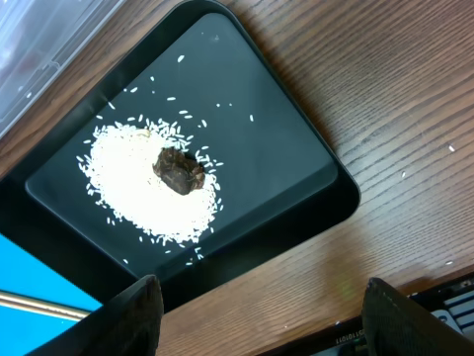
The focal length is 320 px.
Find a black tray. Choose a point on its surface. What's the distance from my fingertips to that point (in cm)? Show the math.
Where the fingertips would meet: pixel (260, 294), depth ≈ 9.5 cm
Black tray: pixel (288, 194), depth ≈ 28.8 cm
Forward = object depth - fingertip depth = 28.8 - 9.5 = 19.3 cm
Right of the fingertips ≈ 2.5 cm
Down from the fingertips ≈ -1.9 cm
Distance = √(forward² + right² + down²) = √(19.3² + 2.5² + (-1.9)²) = 19.6 cm
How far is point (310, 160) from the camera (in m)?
0.270
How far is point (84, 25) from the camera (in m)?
0.218
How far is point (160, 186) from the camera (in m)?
0.289
